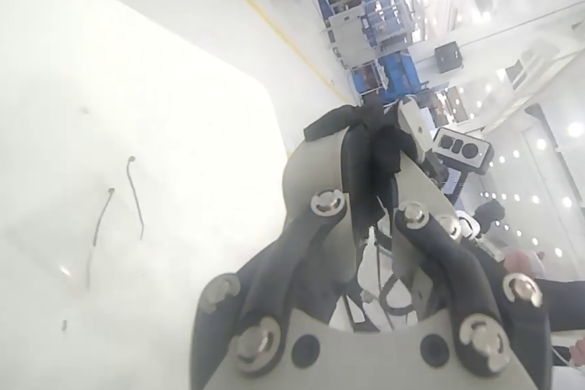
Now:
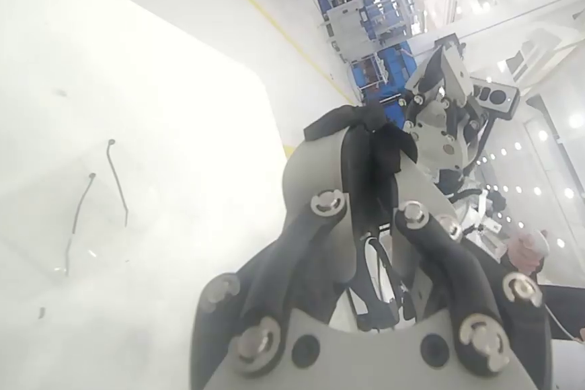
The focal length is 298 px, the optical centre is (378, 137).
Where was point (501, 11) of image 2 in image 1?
[501, 20]
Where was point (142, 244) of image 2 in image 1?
[156, 257]
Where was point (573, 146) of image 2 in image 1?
[572, 155]
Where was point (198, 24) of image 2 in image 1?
[203, 31]
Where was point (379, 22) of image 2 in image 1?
[380, 29]
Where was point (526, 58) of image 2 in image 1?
[526, 67]
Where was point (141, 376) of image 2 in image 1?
[154, 387]
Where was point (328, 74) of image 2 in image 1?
[329, 80]
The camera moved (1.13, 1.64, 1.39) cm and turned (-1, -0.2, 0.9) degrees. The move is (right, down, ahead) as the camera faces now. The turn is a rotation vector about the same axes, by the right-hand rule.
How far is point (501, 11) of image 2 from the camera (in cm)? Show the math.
In image 1: (501, 20)
Lens distortion: small
Without the rotation = (501, 20) rotated by (1, 0.2, -0.9) degrees = (501, 12)
Disparity in y = 12 - 11 = 1 px, too small to triangulate
Depth by eye ~ 732.1 cm
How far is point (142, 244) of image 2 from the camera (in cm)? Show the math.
In image 1: (156, 257)
Lens distortion: small
Without the rotation = (156, 257) rotated by (1, 0.2, -0.9) degrees = (161, 254)
Disparity in x = 161 - 142 = 19 px
Pixels from centre = 161 - 378 = -217 px
Depth = (focal length * move right - pixels from centre * move ahead) / disparity = (298 * 1.13 - (-217) * 1.39) / 19 = (336.74 - (-301.63)) / 19 = 638.37 / 19 = 33.6 cm
